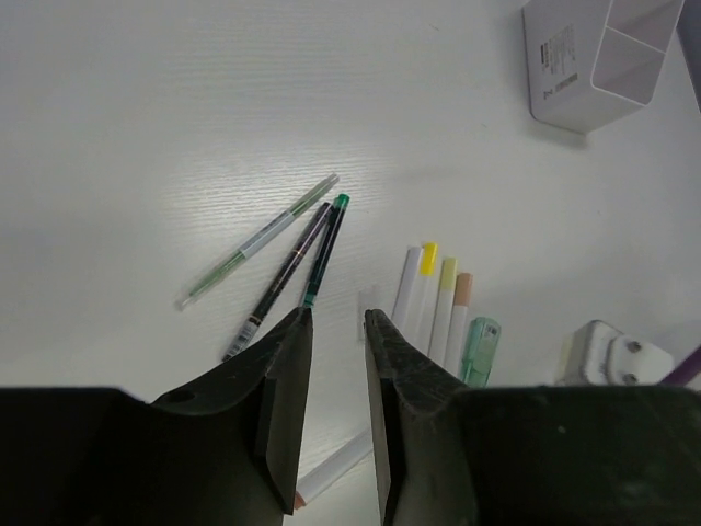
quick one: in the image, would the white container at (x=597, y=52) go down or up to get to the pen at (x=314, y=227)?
Down.
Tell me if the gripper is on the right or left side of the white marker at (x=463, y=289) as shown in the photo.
Left.
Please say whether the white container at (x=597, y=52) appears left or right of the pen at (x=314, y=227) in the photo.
Right.
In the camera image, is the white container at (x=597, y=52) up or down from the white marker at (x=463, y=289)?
Up.
